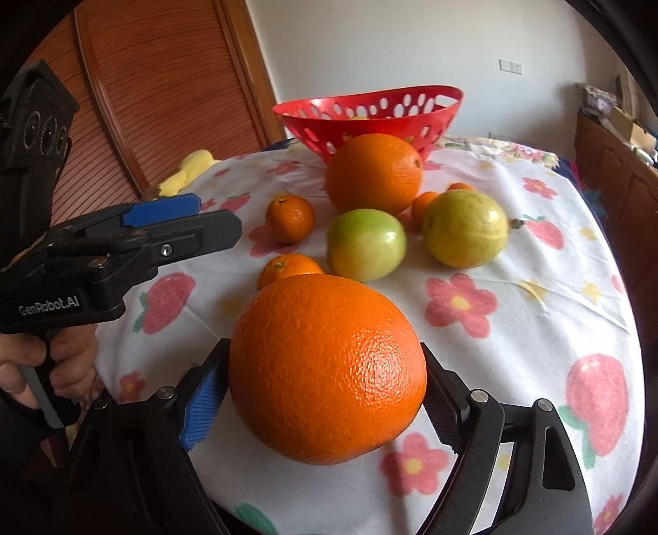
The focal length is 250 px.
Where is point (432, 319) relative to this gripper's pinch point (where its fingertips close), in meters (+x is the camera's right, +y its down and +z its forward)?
(0.069, -0.006, 0.019)

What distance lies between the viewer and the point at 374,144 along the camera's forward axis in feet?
0.578

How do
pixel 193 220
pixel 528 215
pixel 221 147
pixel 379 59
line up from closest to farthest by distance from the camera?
pixel 193 220
pixel 528 215
pixel 221 147
pixel 379 59

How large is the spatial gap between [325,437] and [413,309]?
0.114 m

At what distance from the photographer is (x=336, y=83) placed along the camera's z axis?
5.321ft

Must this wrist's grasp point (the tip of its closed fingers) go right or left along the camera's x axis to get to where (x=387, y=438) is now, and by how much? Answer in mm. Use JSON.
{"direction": "right", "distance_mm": 21}

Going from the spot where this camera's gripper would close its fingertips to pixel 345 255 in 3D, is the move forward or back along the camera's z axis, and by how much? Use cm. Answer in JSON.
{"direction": "forward", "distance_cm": 2.9}

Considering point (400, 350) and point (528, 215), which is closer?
point (400, 350)

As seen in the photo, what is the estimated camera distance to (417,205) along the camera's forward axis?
0.643 feet

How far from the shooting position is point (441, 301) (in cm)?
15.7

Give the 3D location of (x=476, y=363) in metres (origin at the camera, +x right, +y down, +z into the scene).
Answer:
(0.090, 0.053, 0.121)

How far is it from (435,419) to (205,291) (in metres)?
0.206

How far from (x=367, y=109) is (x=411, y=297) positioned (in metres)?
0.350

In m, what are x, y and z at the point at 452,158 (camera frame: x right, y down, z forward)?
(0.187, -0.163, 0.304)

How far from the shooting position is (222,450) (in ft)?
0.376

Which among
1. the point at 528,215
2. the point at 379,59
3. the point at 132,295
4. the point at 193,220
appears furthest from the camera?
the point at 379,59

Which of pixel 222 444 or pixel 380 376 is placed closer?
pixel 380 376

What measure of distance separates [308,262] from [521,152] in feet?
4.051

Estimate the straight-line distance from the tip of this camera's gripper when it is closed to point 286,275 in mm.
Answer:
48

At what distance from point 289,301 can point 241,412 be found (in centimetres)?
4.4

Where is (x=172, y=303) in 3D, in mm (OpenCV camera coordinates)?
(-143, 30, 212)

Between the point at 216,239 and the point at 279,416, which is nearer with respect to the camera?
the point at 279,416

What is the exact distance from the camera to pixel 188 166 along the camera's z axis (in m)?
0.631

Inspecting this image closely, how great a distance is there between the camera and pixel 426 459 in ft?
0.306

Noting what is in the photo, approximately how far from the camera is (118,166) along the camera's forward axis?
605 mm

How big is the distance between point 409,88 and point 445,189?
0.696 ft

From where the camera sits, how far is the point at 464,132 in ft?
4.917
